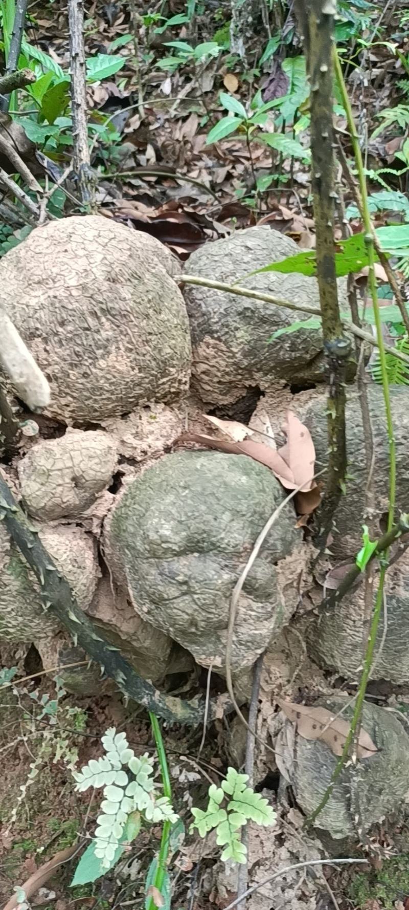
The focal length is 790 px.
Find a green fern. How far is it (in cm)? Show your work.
Location: (232, 814)
Endpoints: (222, 858), (245, 774)
Apparent size = √((245 - 222)² + (858 - 774)²) = 87 px
Actual size ≈ 8.2 cm
Distance = focal length · actual size / apparent size = 790 · 8.2 / 87 = 74.5 cm
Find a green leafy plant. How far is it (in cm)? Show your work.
Location: (120, 795)
Endpoints: (111, 867), (122, 733)
Apparent size = √((122 - 111)² + (867 - 733)²) = 134 px
Actual size ≈ 13.2 cm
Distance = focal length · actual size / apparent size = 790 · 13.2 / 134 = 77.8 cm
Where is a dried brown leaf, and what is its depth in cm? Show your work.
Location: (325, 728)
Endpoints: (278, 703), (376, 752)
Apparent size = √((376 - 278)² + (752 - 703)²) = 110 px
Actual size ≈ 12.0 cm
Distance = focal length · actual size / apparent size = 790 · 12.0 / 110 = 86.2 cm
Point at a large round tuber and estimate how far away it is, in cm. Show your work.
Location: (203, 551)
Endpoints: (174, 455), (239, 668)
Apparent size = √((239 - 174)² + (668 - 455)²) = 223 px
Actual size ≈ 19.9 cm
Distance = focal length · actual size / apparent size = 790 · 19.9 / 223 = 70.5 cm
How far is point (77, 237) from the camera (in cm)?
74.1
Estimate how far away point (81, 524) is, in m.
0.774
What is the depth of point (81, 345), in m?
0.720
